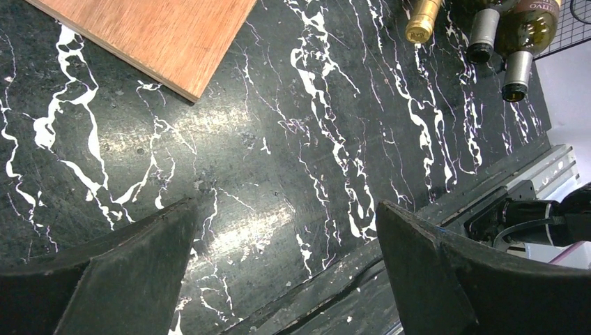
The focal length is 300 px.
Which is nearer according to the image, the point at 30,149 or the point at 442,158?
the point at 30,149

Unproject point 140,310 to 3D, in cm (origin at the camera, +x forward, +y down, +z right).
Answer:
(9.4, 4.4, -4.7)

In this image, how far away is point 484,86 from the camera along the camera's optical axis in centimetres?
46.9

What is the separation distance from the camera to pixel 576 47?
21.25 inches

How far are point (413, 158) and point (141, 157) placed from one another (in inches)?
11.92

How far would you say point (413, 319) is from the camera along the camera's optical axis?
10.6 cm

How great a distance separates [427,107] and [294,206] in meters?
0.239

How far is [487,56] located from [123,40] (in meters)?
0.397

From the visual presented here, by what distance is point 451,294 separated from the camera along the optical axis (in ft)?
0.265

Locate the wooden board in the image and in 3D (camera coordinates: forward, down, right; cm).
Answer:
[160,35], at (22.5, -10.2, -9.8)

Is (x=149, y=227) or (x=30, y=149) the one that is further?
(x=30, y=149)

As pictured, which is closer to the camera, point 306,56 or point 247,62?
point 247,62

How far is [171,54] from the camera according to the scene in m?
0.228

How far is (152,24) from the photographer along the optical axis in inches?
8.80

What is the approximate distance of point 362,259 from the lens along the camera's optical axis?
0.324 metres

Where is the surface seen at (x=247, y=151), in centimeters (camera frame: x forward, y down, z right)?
(26.6, -1.6, -3.8)

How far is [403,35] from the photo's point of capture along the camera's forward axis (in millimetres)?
385

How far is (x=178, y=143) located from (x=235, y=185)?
5.7 cm
